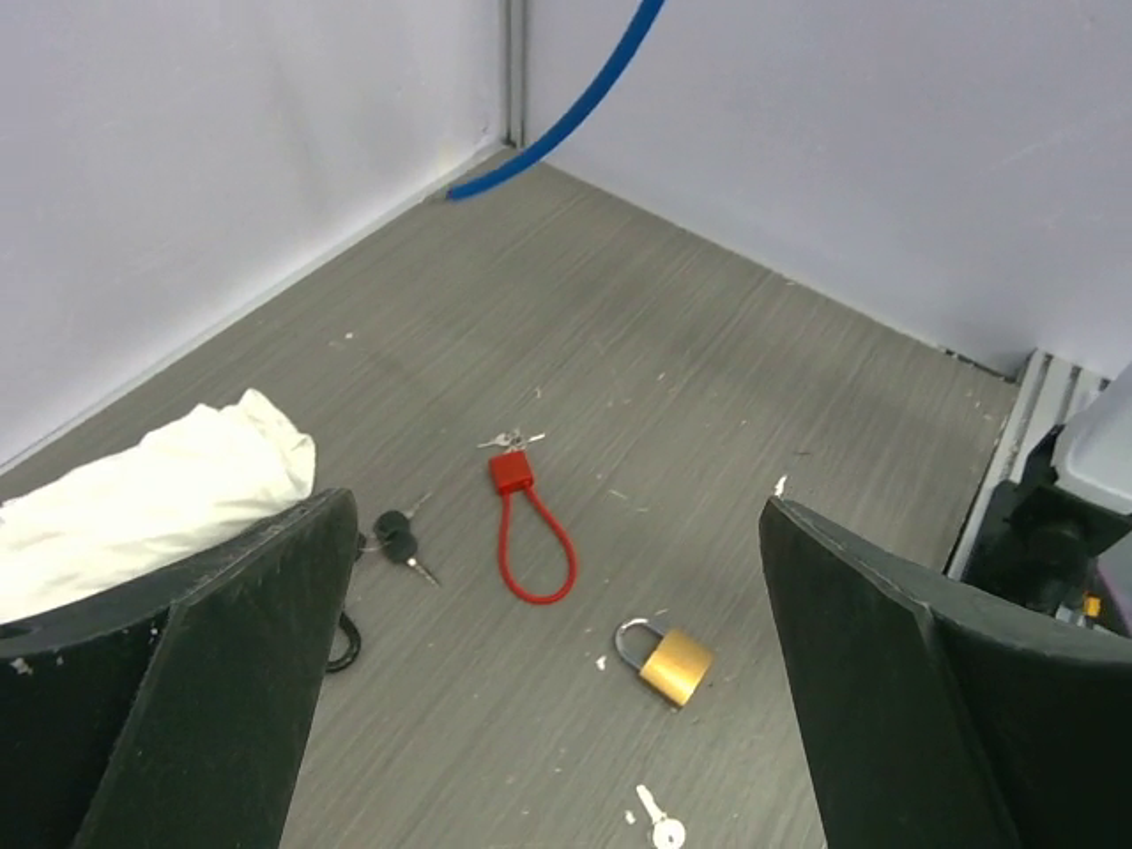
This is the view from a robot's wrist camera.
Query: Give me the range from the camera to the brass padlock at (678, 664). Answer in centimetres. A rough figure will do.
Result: Roughly 51 cm from the viewpoint.
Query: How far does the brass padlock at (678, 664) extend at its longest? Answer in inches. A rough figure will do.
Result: About 3 in.
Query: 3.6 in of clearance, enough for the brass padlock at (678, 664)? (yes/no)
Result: Yes.
